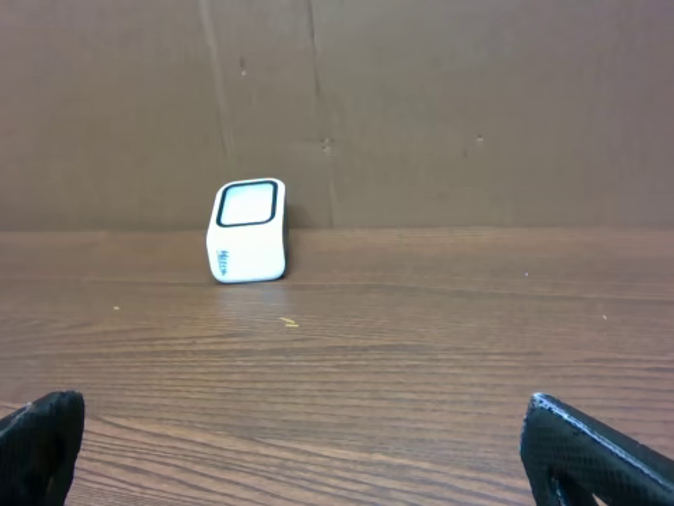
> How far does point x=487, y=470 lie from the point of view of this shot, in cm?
28.9
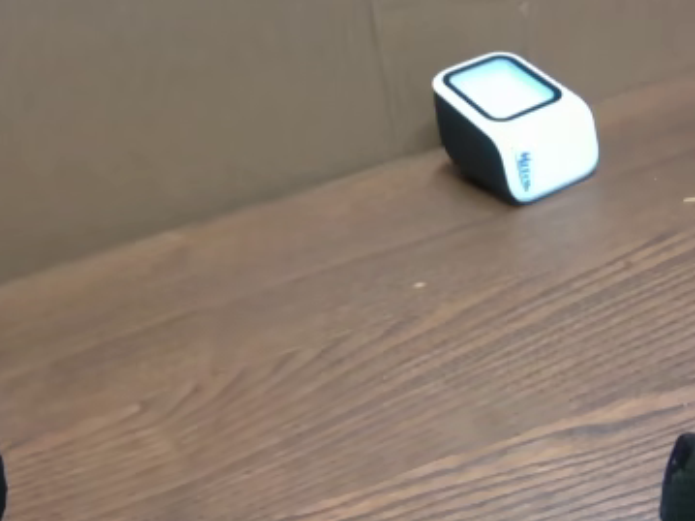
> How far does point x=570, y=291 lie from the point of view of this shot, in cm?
40.0
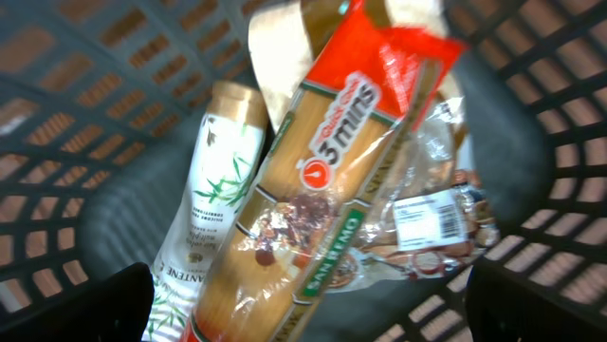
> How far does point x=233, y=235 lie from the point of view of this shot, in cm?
20.7
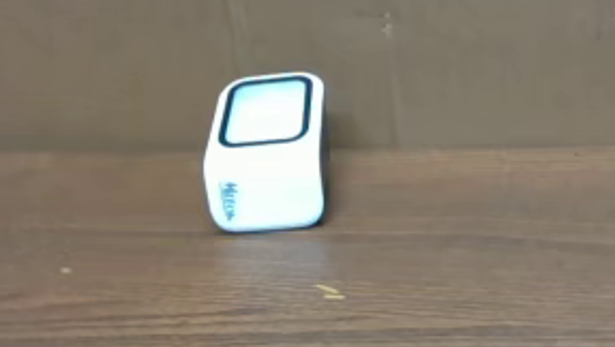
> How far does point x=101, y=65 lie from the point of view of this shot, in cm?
74.0
